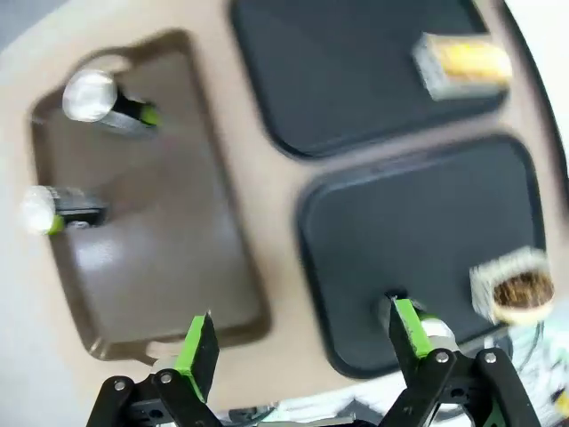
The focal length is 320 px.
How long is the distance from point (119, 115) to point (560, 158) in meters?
0.581

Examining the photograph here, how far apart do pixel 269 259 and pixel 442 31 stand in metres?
0.376

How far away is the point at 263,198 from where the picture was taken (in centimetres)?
37.0

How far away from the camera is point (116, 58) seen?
13.66 inches

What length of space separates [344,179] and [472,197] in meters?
0.171

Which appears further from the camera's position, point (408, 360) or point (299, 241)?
point (299, 241)

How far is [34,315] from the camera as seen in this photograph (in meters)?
0.397

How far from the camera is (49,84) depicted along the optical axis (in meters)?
0.352

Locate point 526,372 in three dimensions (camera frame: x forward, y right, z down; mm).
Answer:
(555, 553, 334)

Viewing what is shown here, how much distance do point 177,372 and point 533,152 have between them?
48.9cm

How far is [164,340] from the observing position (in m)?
0.392

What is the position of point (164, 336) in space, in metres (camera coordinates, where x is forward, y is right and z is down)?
(0.391, -0.169, 0.143)

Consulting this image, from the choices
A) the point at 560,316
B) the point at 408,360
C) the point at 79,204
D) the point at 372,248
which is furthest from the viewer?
the point at 560,316

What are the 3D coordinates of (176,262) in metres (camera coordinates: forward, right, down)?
(0.378, -0.142, 0.041)

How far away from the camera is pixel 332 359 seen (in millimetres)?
386

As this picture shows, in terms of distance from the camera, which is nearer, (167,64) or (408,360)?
(408,360)

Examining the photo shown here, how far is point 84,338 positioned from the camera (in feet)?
1.225

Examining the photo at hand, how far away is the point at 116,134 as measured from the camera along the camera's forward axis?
0.359m

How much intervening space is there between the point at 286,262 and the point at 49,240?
13.85 inches

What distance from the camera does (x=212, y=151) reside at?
361 mm

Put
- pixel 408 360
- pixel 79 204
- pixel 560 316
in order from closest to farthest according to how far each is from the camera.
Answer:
1. pixel 408 360
2. pixel 79 204
3. pixel 560 316

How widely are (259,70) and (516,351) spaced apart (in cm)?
73.2
